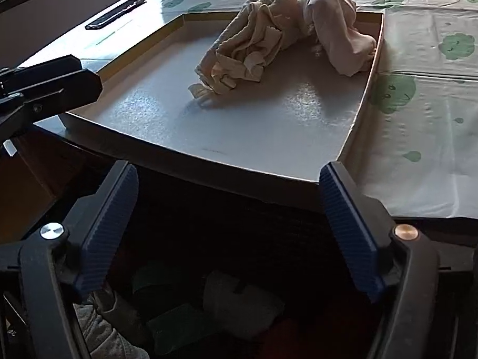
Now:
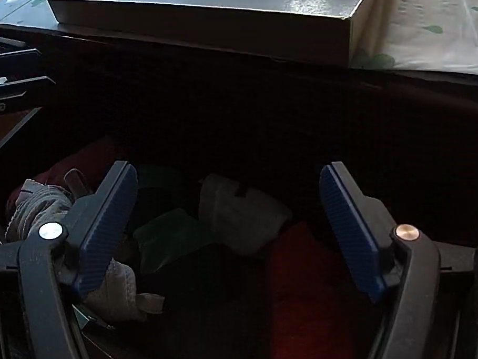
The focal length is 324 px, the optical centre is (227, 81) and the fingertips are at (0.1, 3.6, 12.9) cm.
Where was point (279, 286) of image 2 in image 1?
out of view
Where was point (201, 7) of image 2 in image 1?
[195, 159]
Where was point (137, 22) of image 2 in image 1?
[138, 152]
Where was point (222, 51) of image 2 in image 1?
[216, 189]
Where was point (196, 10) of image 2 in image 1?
[192, 160]
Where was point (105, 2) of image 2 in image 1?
[108, 129]
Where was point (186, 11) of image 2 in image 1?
[183, 158]
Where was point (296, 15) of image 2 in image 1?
[279, 176]
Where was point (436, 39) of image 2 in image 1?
[413, 170]
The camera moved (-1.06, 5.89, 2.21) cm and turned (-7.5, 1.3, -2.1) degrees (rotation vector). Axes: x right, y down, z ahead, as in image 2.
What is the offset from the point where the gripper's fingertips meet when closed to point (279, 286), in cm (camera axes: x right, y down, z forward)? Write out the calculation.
Match in image 1: out of view, so can't triangulate
Estimated depth ≈ 15.8 cm
Right of the camera ≈ 3.0 cm
Down from the camera ≈ 11.9 cm
From the fingertips = (right, down, depth) - fingertips = (3.0, 11.9, 15.8) - (0.1, 3.6, 12.9) = (2.9, 8.3, 2.9) cm
Would closing now pinch that exact spot? no
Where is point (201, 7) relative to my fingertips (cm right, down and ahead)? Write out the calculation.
Match in image 1: (195, 159)
Lens distortion: small
With the camera's turn undone = (195, 159) rotated by (7.5, -1.3, 2.1) degrees = (186, 114)
Shift in y = 114 - 7 = 107 px
Pixels from centre = 114 - 81 = 33 px
Depth = (focal length × move down - pixels from centre × move ahead) / shift = (324 × 5.89 - 33 × 2.21) / 107 = (1908.36 - 72.93) / 107 = 1835.43 / 107 = 17.2 cm
Right of the camera = (x - centre x) × depth / focal length = (201 - 227) × 17.2 / 324 = -1.4 cm
Down from the camera = (y - centre y) × depth / focal length = (7 - 81) × 17.2 / 324 = -3.9 cm
From the fingertips = (right, down, depth) - fingertips = (-1.4, -3.9, 17.2) - (0.1, 3.6, 12.9) = (-1.5, -7.5, 4.3) cm
Would closing now pinch that exact spot? no
